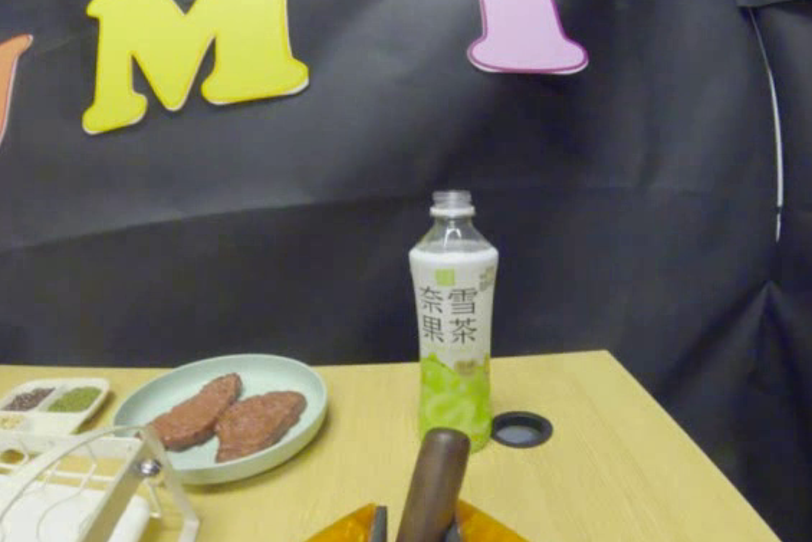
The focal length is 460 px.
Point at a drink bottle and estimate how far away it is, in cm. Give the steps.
Location: (454, 321)
Edge pixels: (417, 322), (492, 322)
Apparent span = 492 − 417 = 75 px
Actual span ≈ 4.8 cm
Distance from the camera = focal length × actual span ÷ apparent span = 460 × 4.8 ÷ 75 = 29.4 cm
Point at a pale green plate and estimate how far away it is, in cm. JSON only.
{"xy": [160, 398], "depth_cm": 41.6}
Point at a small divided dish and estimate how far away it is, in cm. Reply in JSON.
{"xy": [49, 401], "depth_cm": 40.3}
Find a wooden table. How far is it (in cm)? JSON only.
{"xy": [633, 502], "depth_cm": 27.0}
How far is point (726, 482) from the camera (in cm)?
26.6
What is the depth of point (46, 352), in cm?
57.1
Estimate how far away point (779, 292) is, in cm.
56.3
